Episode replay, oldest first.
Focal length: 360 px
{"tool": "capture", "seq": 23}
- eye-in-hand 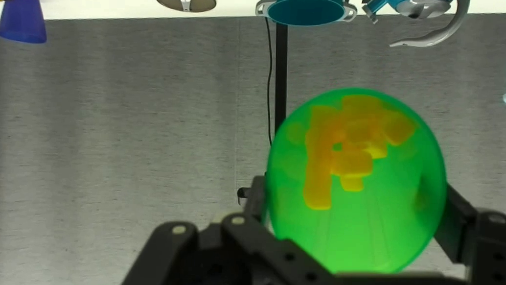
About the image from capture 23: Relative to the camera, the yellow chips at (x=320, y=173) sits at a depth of 153 mm.
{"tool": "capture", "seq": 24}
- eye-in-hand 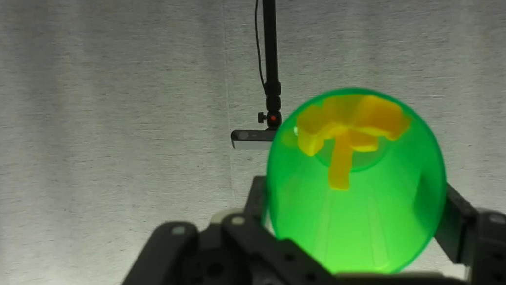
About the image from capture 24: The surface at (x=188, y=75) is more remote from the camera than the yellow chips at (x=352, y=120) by 870 mm.
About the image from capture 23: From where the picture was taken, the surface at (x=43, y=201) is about 1122 mm away.
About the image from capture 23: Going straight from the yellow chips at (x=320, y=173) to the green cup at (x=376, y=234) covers 34 mm.
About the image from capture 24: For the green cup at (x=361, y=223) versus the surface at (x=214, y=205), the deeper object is the surface at (x=214, y=205).
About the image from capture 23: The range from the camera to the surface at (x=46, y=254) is 1113 mm.
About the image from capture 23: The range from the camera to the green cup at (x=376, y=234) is 148 mm.
